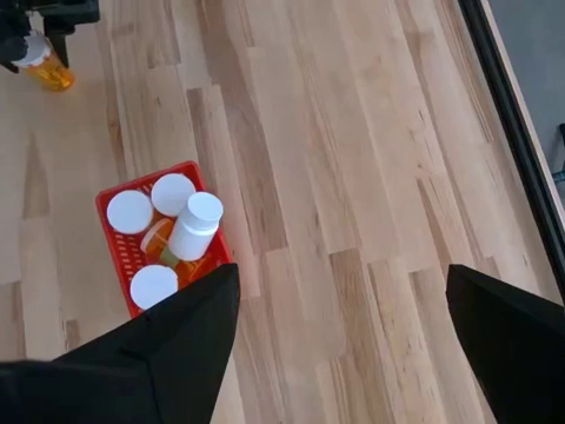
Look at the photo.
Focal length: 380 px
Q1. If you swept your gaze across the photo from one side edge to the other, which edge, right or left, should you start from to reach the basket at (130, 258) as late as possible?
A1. right

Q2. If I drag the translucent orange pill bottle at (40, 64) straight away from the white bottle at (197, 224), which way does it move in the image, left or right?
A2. left

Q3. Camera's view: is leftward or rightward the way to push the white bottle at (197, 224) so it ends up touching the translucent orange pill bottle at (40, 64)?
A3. leftward

